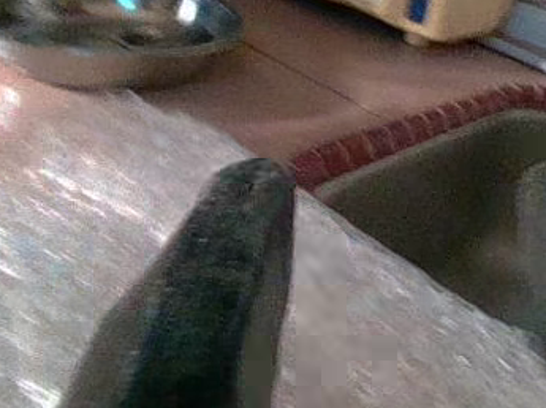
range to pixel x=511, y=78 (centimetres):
47.0
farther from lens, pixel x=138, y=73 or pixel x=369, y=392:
pixel x=138, y=73
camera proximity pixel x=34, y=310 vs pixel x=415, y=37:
pixel x=34, y=310
